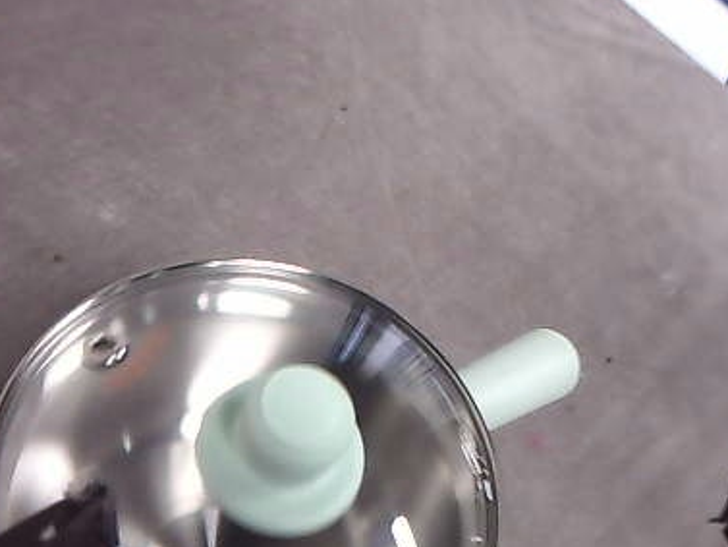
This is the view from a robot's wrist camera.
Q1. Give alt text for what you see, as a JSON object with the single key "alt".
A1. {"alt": "A shiny metal lid with a pale green knob, and a matching handle sticking out beside it, above a grey surface"}

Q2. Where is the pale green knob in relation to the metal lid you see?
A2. The pale green knob is on top of the shiny metal lid.

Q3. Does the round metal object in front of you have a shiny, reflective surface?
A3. Yes, it's shiny

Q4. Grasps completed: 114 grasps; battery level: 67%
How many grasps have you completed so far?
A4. 114 grasps

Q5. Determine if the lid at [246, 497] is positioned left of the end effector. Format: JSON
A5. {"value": true}

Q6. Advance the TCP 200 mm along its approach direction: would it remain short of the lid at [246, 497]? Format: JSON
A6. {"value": false}

